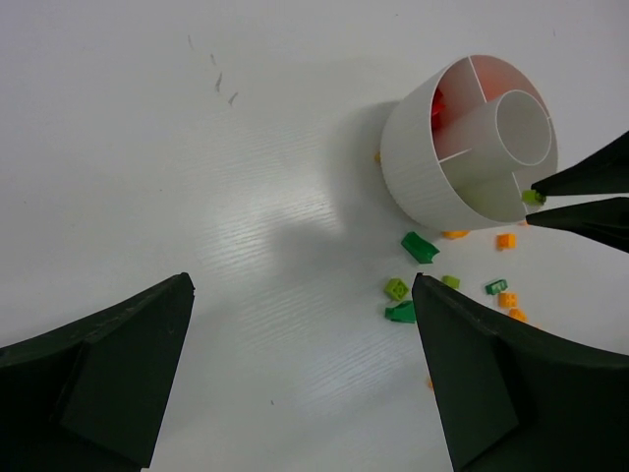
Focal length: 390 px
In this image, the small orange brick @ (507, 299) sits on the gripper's right.
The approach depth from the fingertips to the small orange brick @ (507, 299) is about 5.4 inches.
